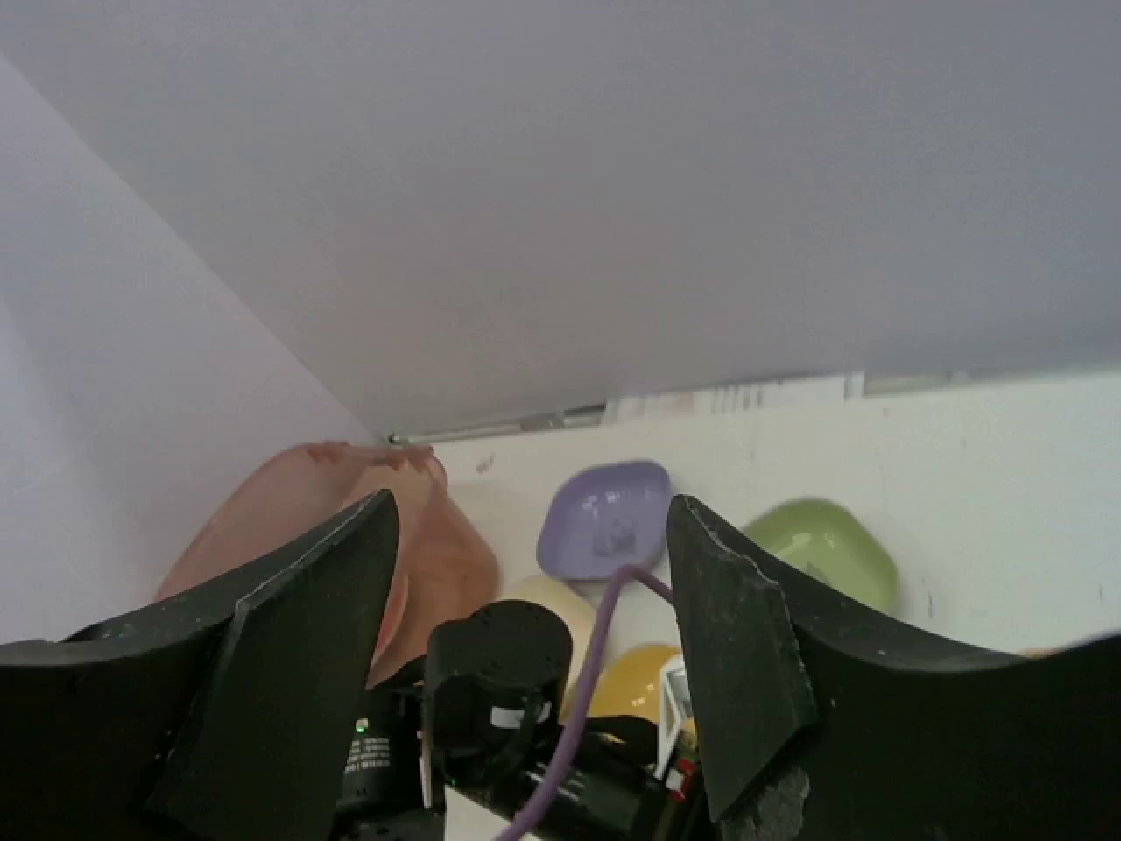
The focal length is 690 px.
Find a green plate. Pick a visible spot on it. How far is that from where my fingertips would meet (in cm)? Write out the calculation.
Where the fingertips would meet: at (531, 507), depth: about 14.9 cm
Green plate: at (815, 535), depth: about 59.5 cm
Forward = object depth - fingertip depth = 59.5 - 14.9 = 44.6 cm
Right of the fingertips: about 22.7 cm
Down from the fingertips: about 7.4 cm
Straight-line distance = sqrt(forward^2 + right^2 + down^2) = sqrt(44.6^2 + 22.7^2 + 7.4^2) = 50.6 cm
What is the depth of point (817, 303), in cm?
68.8
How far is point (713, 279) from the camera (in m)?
0.709
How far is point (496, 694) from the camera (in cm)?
31.7
